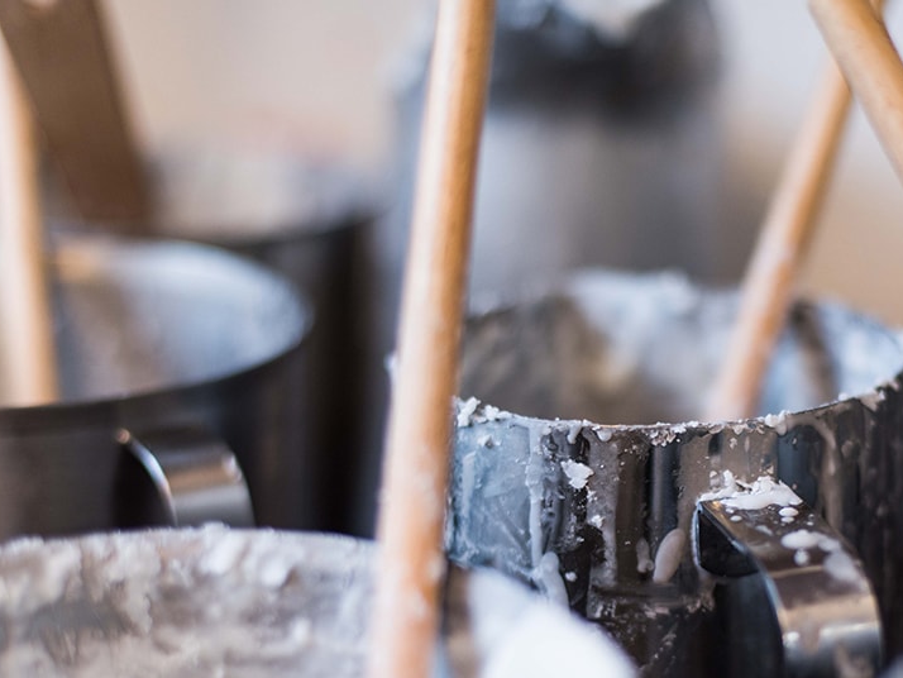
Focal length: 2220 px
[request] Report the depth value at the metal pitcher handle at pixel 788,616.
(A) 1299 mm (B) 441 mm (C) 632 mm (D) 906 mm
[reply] (B) 441 mm
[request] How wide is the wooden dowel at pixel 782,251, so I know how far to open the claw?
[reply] 12 mm
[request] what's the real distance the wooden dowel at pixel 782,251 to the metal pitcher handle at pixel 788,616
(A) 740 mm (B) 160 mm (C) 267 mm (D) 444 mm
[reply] (B) 160 mm
